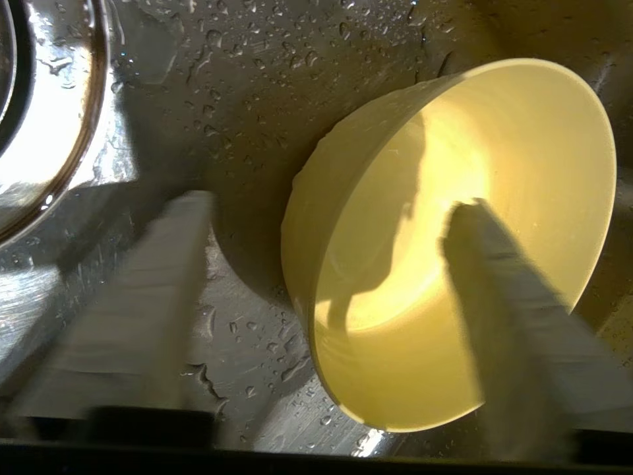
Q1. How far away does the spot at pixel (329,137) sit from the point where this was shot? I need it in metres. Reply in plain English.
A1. About 0.154 metres.

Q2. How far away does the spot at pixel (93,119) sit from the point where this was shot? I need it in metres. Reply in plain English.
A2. About 0.120 metres.

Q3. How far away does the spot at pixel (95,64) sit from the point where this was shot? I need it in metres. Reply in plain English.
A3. About 0.113 metres.

